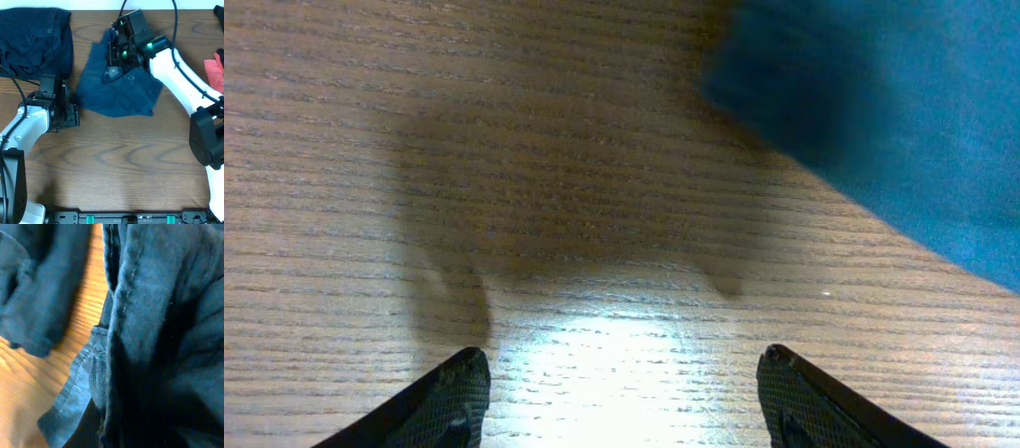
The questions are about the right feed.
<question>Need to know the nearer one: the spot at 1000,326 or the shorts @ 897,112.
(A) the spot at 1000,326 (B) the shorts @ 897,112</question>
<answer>B</answer>
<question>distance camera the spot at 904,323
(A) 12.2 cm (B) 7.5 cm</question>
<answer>A</answer>
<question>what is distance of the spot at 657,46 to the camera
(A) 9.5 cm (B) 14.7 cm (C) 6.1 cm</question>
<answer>A</answer>
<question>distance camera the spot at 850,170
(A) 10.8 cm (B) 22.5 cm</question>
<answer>A</answer>
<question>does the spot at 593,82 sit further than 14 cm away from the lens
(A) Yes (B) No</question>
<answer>B</answer>
